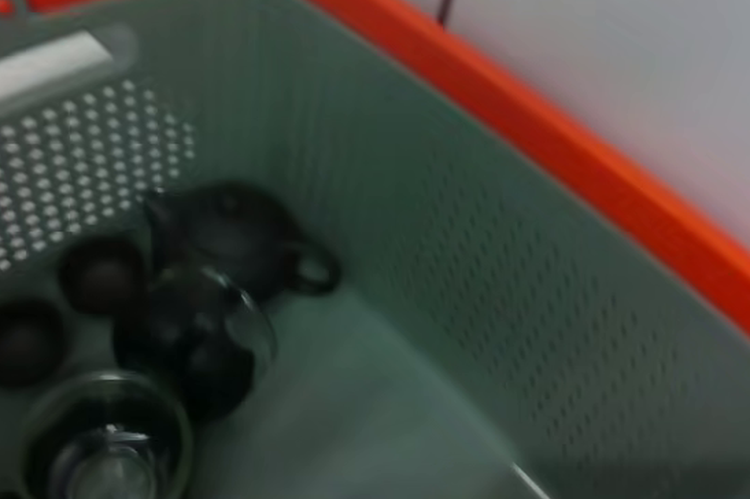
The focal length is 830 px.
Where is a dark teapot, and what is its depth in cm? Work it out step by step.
Pixel: (231, 229)
Opposite edges: (145, 209), (340, 270)
Size in pixels = √((340 − 145)² + (270 − 209)²) = 204 px
True size ≈ 11.0 cm
Depth = focal length × true size / size in pixels = 830 × 11.0 / 204 = 44.8 cm
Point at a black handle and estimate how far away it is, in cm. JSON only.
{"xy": [310, 285], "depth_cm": 46.2}
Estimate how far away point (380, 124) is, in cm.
38.7
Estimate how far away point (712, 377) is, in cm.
30.9
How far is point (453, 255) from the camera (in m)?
0.39
